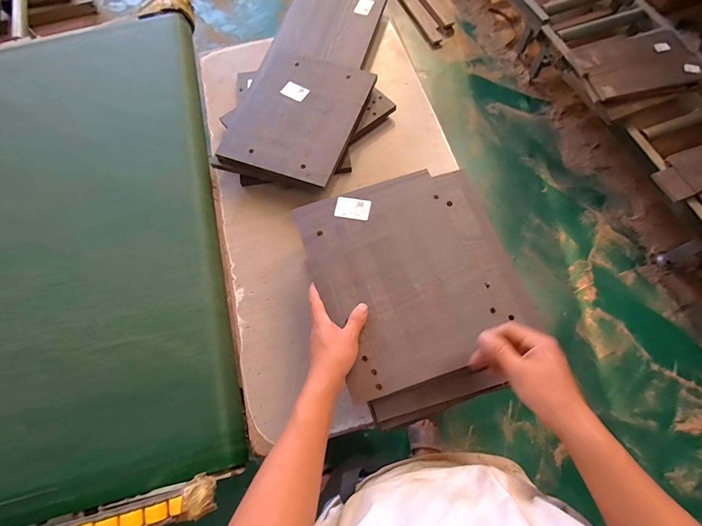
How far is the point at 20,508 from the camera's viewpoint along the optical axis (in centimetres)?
58.7

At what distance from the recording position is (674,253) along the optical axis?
58.61 inches

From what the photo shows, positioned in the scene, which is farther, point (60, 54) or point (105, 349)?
point (60, 54)

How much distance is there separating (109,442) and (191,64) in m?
0.92

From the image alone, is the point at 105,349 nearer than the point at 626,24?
Yes

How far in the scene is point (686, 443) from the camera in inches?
51.31

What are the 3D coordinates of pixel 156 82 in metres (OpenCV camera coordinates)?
(-0.523, -0.485, 0.956)

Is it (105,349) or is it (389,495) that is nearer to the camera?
(389,495)

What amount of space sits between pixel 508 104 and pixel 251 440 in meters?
1.98

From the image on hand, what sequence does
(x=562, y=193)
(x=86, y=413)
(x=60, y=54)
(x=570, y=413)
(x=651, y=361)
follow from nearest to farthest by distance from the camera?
1. (x=570, y=413)
2. (x=86, y=413)
3. (x=60, y=54)
4. (x=651, y=361)
5. (x=562, y=193)

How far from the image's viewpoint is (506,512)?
1.156 ft

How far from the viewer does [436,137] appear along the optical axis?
86.6cm

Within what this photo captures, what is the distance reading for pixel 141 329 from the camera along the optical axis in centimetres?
68.5

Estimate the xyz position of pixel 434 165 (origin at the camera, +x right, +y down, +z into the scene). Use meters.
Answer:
(0.198, -0.231, 0.846)

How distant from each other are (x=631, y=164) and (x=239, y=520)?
2070 mm

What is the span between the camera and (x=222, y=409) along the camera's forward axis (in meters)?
0.63

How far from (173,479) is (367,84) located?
88.2 cm

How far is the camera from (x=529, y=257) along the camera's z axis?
61.30 inches

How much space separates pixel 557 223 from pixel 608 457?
1.52m

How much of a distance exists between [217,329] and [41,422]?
31.0 cm

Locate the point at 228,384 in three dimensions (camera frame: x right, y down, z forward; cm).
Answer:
(-22.2, 22.1, 64.6)

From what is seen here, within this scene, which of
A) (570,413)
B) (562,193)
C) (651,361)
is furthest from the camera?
(562,193)

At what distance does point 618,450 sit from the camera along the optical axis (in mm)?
379
